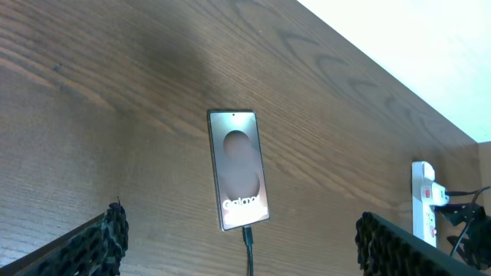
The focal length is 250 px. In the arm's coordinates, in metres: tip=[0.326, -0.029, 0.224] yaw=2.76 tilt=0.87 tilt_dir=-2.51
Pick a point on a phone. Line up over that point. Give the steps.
Phone: at (232, 125)
Where the gripper would land: (139, 209)
Gap right in the picture ≈ 0.112 m
Gap up in the picture ≈ 0.116 m
Picture right, in the arm's axes = (cos(yaw), sin(yaw)) = (cos(2.76), sin(2.76)) = (-0.928, 0.372)
Picture up, in the arm's axes = (-sin(yaw), cos(yaw)) = (-0.372, -0.928)
Move = gap right × picture right + gap up × picture up = 0.112 × (-0.928, 0.372) + 0.116 × (-0.372, -0.928) = (-0.147, -0.066) m
Goal = tip + move = (0.326, -0.029) + (-0.147, -0.066) = (0.179, -0.095) m
Distance to move = √((-0.147)² + (-0.066)²) = 0.161 m
Lined up before the move (within 0.02 m)? 0.161 ≥ 0.02, so no
